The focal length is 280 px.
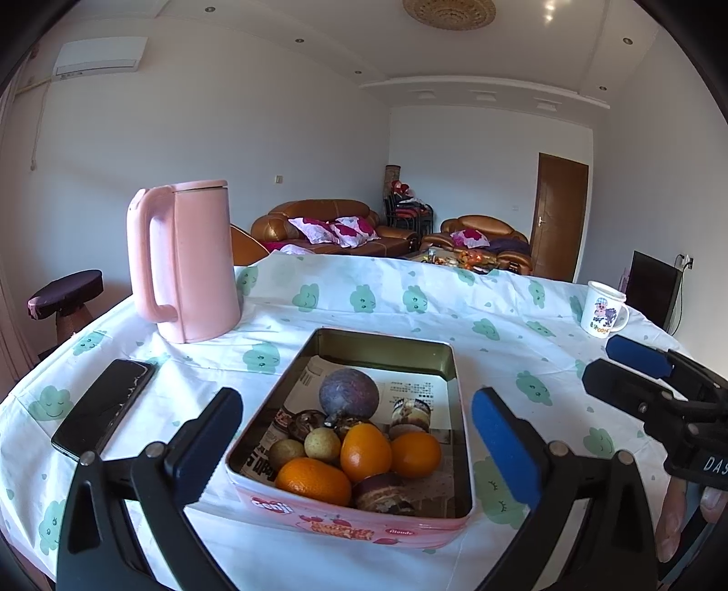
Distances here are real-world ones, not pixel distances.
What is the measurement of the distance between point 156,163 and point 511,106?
471.6 centimetres

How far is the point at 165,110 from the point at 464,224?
13.163 feet

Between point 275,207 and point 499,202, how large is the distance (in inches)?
131.68

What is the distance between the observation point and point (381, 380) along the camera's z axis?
0.961 ft

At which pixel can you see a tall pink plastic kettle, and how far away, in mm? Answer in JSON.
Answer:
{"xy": [187, 268], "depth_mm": 305}

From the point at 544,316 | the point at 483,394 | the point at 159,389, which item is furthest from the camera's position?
the point at 544,316

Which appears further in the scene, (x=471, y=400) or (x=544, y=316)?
(x=544, y=316)

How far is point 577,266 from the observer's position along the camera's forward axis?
3338mm

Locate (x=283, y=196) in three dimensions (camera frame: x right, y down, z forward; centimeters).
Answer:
(-81.1, -128.8, 285.9)

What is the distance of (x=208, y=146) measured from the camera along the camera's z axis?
6.283ft

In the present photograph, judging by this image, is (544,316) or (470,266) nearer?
(544,316)

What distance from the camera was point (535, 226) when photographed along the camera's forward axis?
140.02 inches

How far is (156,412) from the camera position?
20.8 centimetres

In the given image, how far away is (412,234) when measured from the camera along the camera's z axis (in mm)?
3714

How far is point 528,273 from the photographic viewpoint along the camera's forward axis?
9.862 ft

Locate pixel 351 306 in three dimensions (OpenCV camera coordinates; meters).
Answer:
(-0.007, -0.008, 0.470)

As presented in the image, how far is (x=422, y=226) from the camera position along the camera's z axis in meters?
4.145

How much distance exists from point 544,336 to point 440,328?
0.644 ft
